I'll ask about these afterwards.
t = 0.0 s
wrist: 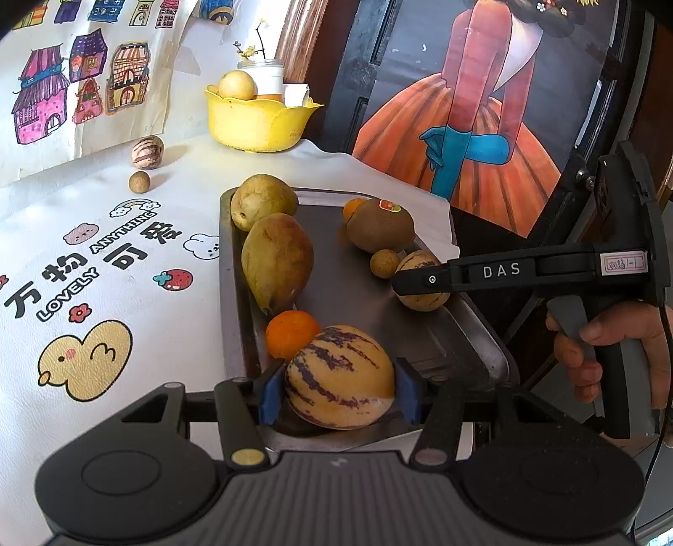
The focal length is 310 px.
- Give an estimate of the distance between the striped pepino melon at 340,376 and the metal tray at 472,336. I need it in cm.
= 16.2
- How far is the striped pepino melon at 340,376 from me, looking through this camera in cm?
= 11.8
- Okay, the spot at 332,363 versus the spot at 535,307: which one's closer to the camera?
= spot at 332,363
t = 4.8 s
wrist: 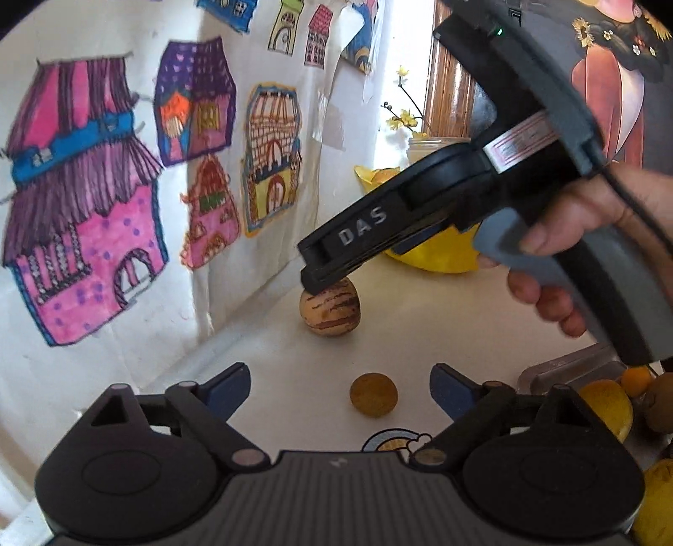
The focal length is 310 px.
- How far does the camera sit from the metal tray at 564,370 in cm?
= 21.1
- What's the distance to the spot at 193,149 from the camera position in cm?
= 12.7
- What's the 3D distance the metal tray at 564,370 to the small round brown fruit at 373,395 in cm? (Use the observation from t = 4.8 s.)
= 17.8
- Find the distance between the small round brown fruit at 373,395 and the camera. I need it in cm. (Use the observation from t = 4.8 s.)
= 17.4
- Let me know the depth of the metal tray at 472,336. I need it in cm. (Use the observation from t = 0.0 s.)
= 23.8
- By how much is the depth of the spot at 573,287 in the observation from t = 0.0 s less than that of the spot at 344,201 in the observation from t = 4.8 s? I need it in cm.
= 22.6
